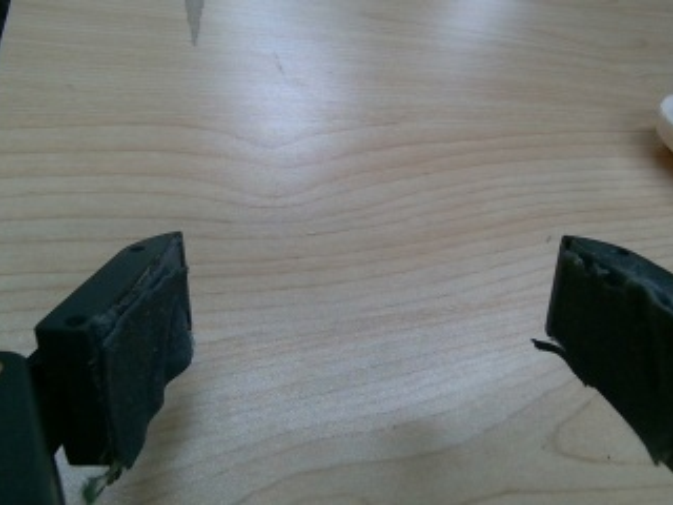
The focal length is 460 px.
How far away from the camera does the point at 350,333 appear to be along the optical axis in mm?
122

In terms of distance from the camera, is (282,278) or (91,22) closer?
(282,278)

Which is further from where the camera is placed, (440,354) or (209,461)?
(440,354)

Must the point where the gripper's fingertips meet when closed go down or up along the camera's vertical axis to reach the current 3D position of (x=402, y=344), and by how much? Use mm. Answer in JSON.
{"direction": "down", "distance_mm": 18}

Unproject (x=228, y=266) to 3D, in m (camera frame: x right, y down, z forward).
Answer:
(-0.030, 0.004, 0.125)

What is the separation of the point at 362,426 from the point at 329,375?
0.014 metres

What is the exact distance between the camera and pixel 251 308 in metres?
0.119

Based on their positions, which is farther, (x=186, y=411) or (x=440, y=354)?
(x=440, y=354)

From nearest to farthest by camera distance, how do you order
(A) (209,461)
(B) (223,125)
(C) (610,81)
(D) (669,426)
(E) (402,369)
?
(D) (669,426) → (A) (209,461) → (E) (402,369) → (B) (223,125) → (C) (610,81)

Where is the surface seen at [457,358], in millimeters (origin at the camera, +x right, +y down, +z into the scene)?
(33, 29, 125)

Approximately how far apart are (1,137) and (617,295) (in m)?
0.165

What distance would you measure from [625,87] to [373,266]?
0.225 meters

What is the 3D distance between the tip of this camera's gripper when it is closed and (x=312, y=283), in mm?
21

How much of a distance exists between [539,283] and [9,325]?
150 millimetres

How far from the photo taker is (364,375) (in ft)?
0.377

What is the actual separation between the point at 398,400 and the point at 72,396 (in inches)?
2.94

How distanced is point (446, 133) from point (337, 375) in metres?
0.121

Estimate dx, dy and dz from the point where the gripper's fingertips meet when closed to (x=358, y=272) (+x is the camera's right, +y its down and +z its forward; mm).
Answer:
(-1, -1, 22)

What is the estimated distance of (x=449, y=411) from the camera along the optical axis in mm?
115

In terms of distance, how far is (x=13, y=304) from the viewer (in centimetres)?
10.5

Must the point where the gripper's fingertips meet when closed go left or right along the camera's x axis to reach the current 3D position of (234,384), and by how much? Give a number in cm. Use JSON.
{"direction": "left", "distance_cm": 3.1}

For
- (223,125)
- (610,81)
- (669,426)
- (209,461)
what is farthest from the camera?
(610,81)

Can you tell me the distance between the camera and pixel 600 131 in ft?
0.742

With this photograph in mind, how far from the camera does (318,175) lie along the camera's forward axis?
15.7 centimetres

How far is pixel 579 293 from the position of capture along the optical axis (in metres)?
0.088

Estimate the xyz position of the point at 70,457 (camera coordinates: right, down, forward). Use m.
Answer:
(-0.040, 0.031, 0.066)

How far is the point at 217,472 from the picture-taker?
0.094 meters
